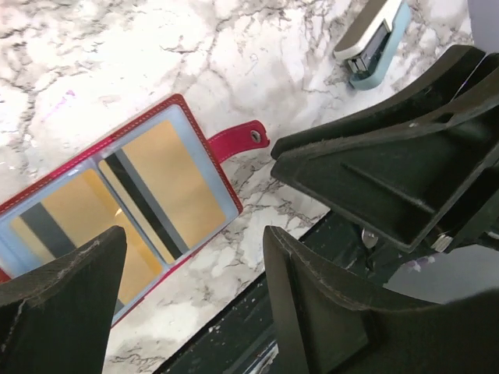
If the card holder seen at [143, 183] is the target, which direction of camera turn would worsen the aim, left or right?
right

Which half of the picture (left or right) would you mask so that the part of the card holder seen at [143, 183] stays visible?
right

